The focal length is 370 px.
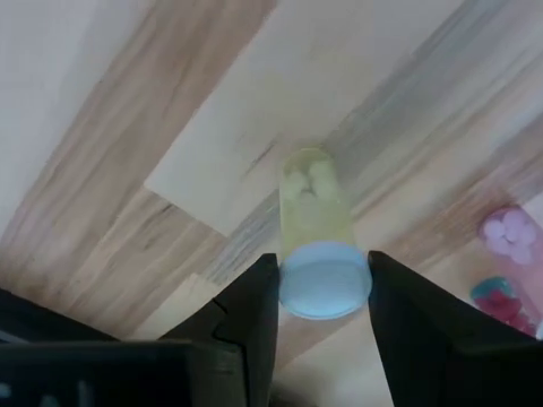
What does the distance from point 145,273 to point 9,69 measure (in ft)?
0.336

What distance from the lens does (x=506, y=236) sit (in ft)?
0.506

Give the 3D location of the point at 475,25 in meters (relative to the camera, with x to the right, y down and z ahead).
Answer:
(0.067, -0.059, 0.117)

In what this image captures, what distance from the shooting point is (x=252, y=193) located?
0.517ft

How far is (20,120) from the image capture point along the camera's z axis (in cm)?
14.2

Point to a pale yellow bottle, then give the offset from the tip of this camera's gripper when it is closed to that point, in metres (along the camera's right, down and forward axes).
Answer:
[317,227], offset (-0.001, -0.013, -0.004)

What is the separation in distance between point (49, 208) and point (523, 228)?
207 mm

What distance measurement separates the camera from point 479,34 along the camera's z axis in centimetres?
11.9

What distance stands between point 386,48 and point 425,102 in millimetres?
26

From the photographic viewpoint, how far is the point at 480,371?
1.97 inches

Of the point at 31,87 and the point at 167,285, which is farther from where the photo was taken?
the point at 167,285

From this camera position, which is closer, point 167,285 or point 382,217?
point 382,217

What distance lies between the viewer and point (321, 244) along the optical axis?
0.095 meters

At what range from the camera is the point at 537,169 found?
146 millimetres

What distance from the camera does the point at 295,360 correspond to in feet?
0.736

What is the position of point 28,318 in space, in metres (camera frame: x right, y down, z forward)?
(-0.127, 0.060, 0.195)

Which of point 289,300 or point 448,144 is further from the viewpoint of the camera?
point 448,144

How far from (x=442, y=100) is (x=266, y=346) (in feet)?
0.353
